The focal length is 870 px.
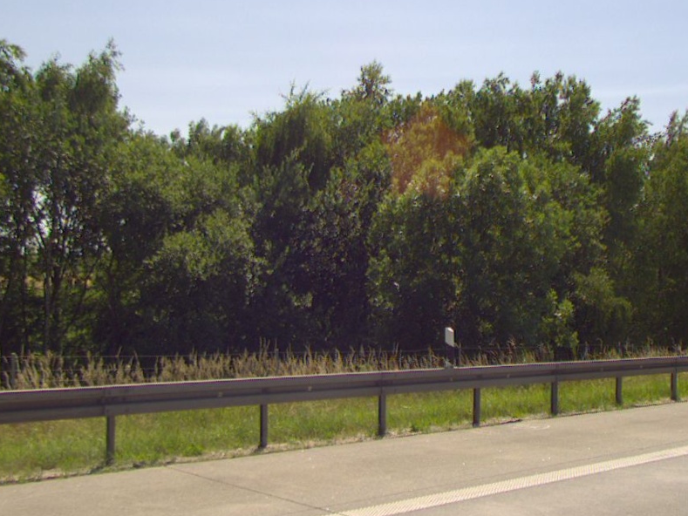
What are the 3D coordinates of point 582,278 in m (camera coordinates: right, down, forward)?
(9.95, 0.84, 36.31)

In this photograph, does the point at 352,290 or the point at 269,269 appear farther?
the point at 352,290

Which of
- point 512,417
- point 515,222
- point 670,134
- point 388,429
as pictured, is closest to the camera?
point 388,429

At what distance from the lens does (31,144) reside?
26.1 metres

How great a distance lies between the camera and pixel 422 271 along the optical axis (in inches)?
1011

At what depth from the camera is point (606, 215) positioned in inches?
1382

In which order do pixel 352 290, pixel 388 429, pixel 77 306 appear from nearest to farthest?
pixel 388 429
pixel 352 290
pixel 77 306

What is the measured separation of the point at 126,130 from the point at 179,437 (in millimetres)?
22456

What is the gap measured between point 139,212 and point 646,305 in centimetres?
2748

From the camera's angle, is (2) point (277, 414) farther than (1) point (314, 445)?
Yes

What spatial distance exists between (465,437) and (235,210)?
18.1 metres

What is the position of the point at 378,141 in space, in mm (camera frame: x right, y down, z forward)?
(1371, -4353, 34308)

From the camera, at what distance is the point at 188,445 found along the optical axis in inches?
393

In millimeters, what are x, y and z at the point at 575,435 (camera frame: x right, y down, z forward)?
(2948, 2170, 10945)

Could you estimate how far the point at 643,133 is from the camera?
4474 centimetres

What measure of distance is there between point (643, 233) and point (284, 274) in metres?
19.7

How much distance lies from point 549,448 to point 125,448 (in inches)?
192

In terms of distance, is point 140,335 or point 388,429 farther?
point 140,335

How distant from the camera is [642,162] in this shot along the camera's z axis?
48.4 meters

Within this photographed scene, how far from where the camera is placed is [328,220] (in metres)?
28.5

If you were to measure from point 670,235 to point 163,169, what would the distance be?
2936 centimetres

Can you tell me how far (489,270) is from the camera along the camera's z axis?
22046 mm

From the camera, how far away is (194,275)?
2416cm
